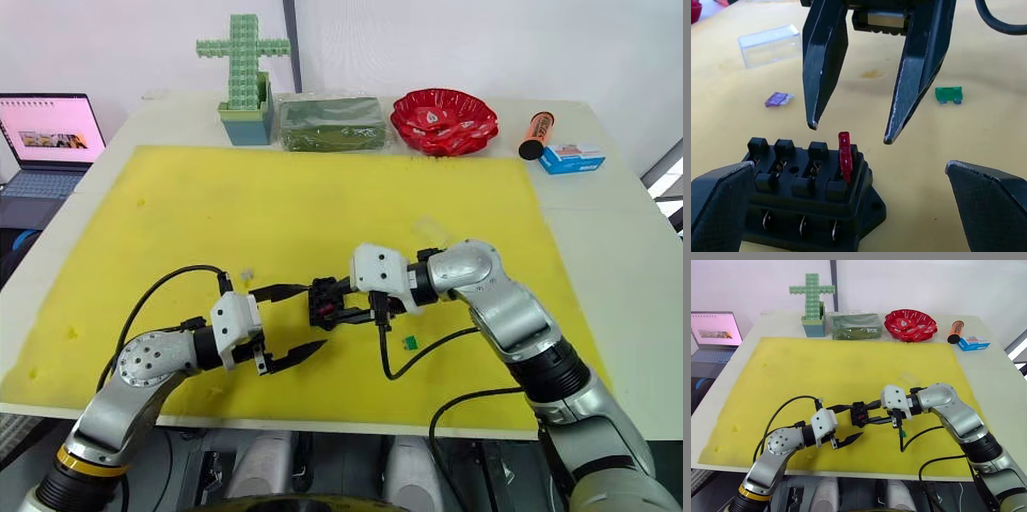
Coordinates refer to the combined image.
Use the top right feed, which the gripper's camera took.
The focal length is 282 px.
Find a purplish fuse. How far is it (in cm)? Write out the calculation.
Position in the image: (778, 99)
Endpoints: (768, 99), (791, 99)
Size in the image = 791 - 768 = 23 px
Real size ≈ 2.1 cm
Depth = focal length * real size / size in the image = 282 * 2.1 / 23 = 25.7 cm
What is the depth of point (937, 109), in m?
0.202
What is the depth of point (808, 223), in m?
0.131
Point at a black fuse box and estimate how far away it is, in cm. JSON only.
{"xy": [810, 192], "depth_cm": 12.5}
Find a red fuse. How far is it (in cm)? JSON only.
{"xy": [845, 156], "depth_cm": 12.0}
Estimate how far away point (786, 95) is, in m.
0.246
